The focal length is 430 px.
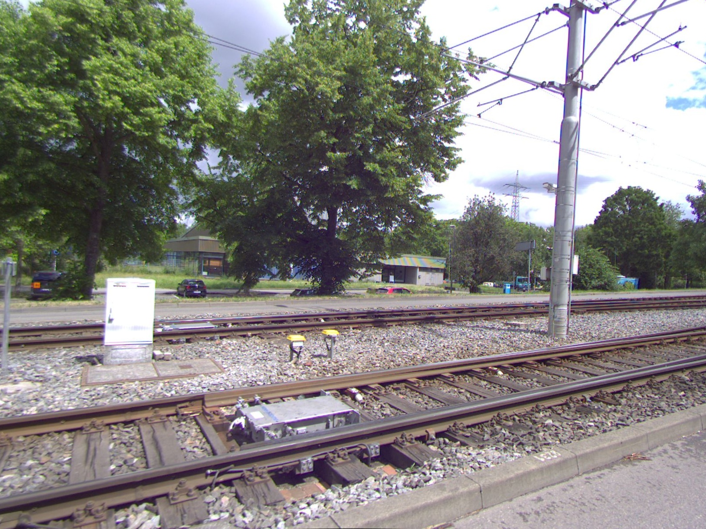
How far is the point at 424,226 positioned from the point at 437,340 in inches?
637

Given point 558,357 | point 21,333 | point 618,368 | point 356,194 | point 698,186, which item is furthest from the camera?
point 698,186

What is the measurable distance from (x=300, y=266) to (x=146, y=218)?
7006 mm

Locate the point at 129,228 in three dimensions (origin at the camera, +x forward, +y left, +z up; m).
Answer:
(16.17, 8.30, 1.28)

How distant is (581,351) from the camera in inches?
306

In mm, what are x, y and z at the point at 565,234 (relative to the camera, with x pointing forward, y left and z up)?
(9658, -4710, 641)

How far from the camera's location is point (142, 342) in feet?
19.7

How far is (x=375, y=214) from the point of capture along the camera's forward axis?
24.8 metres

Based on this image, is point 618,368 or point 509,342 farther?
point 509,342

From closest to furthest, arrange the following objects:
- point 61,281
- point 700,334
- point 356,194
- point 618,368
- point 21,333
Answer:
point 618,368, point 21,333, point 700,334, point 61,281, point 356,194

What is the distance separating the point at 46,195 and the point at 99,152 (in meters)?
2.51

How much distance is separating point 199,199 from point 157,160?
10.1 feet

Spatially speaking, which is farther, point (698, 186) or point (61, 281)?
point (698, 186)

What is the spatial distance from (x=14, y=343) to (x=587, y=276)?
3129 cm

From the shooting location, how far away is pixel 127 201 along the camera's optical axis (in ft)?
51.4

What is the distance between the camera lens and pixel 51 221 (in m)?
14.7

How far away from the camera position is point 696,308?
15.5 meters

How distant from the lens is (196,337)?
8025 millimetres

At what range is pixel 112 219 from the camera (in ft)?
51.4

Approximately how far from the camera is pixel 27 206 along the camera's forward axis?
1287cm

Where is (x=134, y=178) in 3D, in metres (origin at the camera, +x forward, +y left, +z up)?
(18.34, 9.22, 3.49)

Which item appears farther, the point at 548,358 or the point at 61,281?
the point at 61,281

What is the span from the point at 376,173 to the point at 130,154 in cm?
1069
